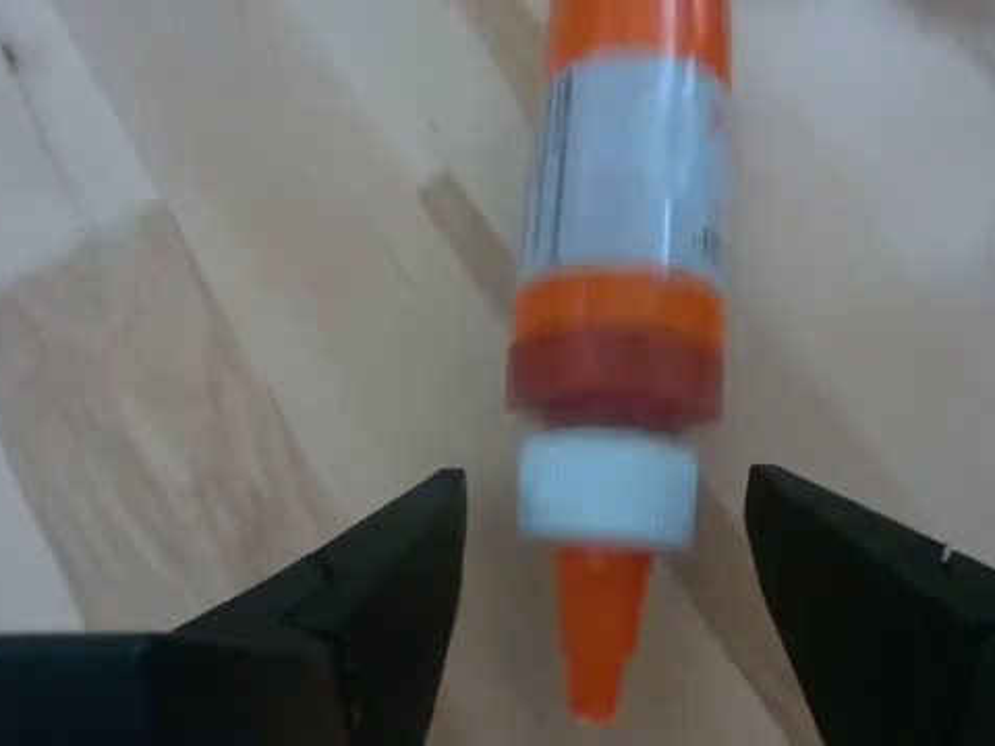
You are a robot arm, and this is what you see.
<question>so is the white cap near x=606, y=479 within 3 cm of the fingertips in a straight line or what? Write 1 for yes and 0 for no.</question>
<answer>1</answer>
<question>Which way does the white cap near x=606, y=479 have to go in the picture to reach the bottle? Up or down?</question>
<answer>up</answer>
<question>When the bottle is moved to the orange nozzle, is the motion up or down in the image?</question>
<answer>down</answer>
